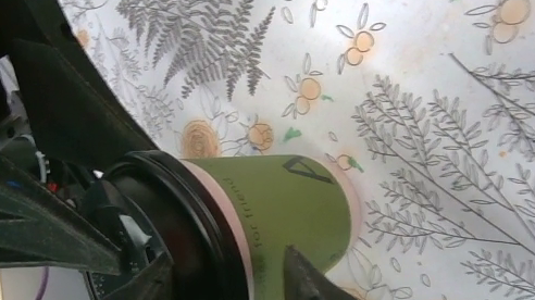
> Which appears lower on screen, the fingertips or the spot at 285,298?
The spot at 285,298.
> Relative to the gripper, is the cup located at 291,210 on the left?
No
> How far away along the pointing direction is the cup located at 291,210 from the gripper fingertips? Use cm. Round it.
About 3cm.
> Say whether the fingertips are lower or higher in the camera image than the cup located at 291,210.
Lower.
